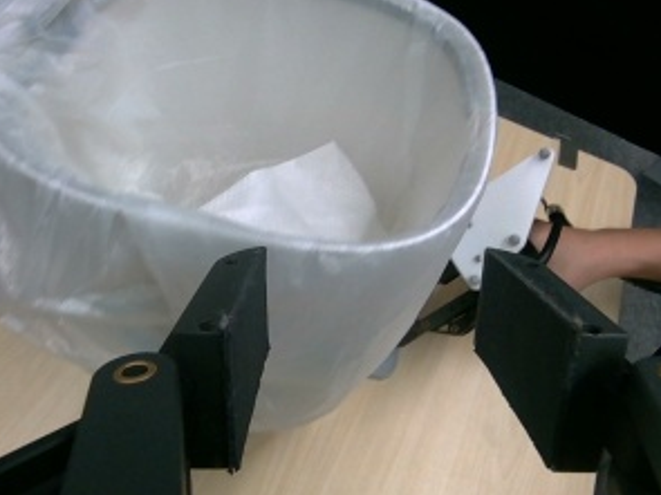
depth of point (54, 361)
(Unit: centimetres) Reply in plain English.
In camera coordinates, point (54, 361) has a depth of 36 cm.

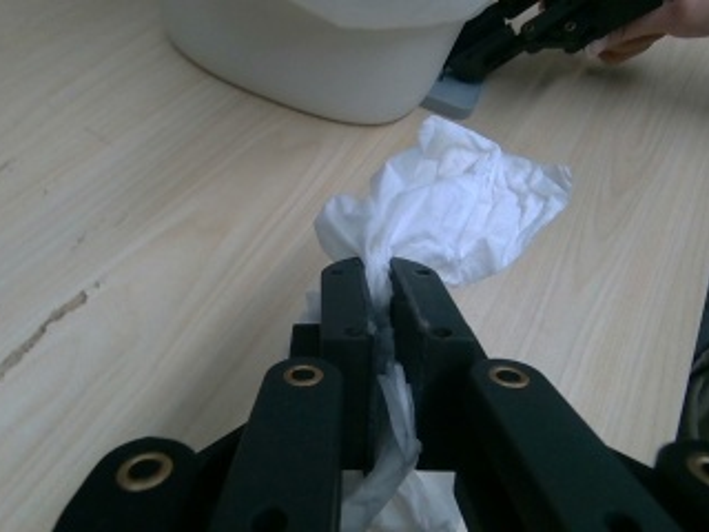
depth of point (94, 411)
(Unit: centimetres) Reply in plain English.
In camera coordinates, point (94, 411) has a depth of 18 cm.

